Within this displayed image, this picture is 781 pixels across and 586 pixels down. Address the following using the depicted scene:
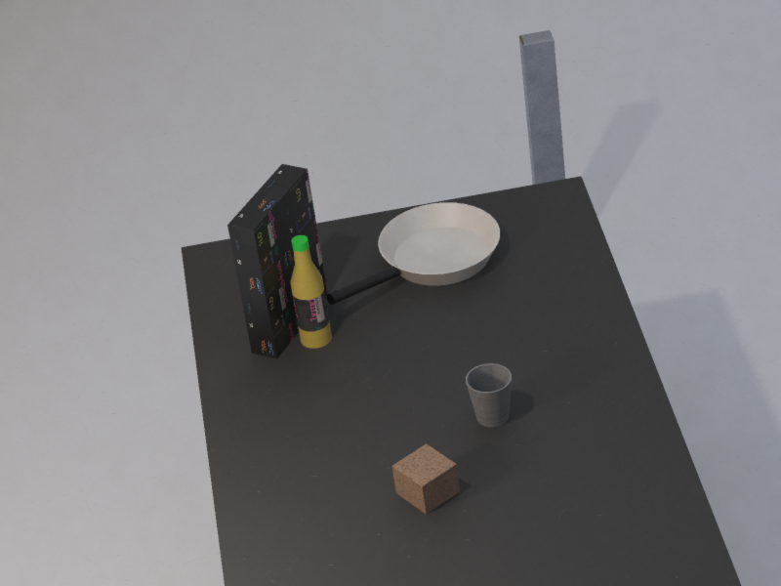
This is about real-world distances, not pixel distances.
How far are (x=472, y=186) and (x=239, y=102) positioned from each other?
817 mm

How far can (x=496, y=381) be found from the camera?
13.589ft

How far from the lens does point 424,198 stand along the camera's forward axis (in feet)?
19.487

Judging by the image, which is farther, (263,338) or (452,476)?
(263,338)

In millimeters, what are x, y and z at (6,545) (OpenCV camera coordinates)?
(-839, 551, 5057)

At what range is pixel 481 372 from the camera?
4.134 meters

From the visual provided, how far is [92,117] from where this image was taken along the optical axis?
21.130ft

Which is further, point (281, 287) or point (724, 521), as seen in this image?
point (724, 521)

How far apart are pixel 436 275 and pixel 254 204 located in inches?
16.33

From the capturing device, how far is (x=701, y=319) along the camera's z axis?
5412mm

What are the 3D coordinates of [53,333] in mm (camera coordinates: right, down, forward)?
(-824, 99, 5657)

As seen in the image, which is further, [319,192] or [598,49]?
[598,49]

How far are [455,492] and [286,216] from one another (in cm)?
64.1

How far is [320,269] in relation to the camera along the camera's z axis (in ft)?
14.585

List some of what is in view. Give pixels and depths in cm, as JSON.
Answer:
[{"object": "cup", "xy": [490, 393], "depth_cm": 406.6}, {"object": "box", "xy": [426, 479], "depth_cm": 394.0}]

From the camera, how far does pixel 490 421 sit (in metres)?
4.118

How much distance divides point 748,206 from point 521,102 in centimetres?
79.2

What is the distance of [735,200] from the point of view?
5.778 metres
